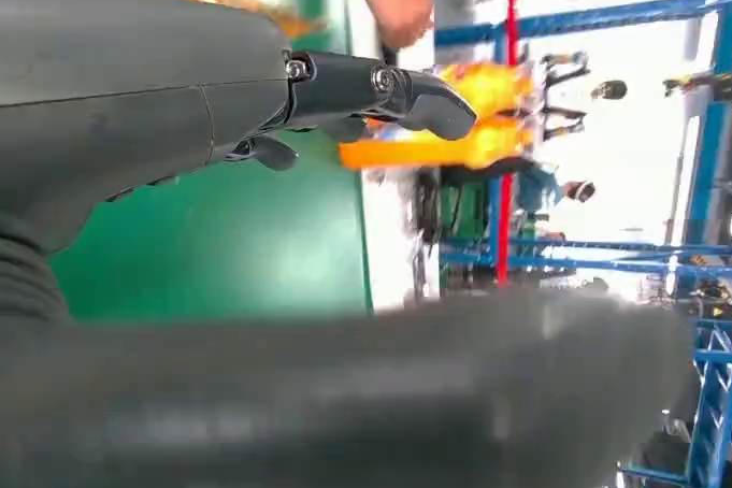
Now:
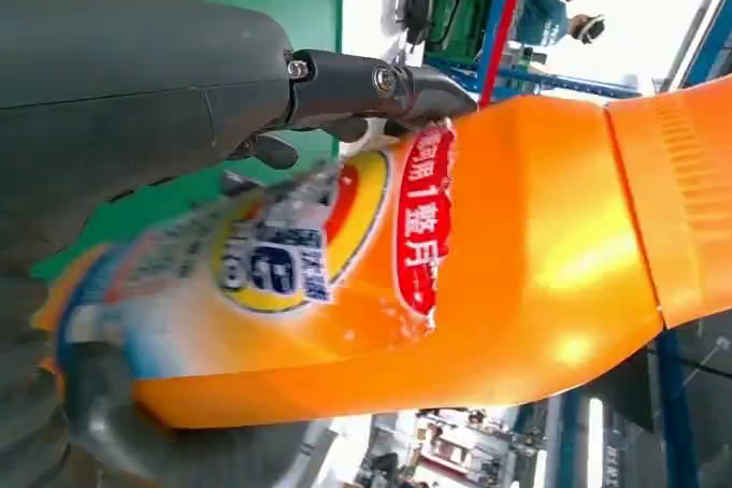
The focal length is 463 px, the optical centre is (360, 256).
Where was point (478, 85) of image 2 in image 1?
[492, 257]
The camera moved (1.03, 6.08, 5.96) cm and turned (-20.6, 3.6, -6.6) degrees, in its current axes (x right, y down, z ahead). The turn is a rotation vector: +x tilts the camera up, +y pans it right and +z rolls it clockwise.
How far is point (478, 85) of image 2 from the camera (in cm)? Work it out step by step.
Same point in image 1: (492, 257)
Lens distortion: small
Without the rotation = (492, 257) rotated by (20.6, -3.6, 6.6) degrees = (477, 100)
Parallax in y = 100 - 85 = 15 px
Pixels from centre = 100 - 256 = -156 px
Depth = (focal length * move down - pixels from centre * move ahead) / parallax = (463 * 6.08 - (-156) * 5.96) / 15 = (2815.04 - (-929.76)) / 15 = 3744.8 / 15 = 249.7 cm
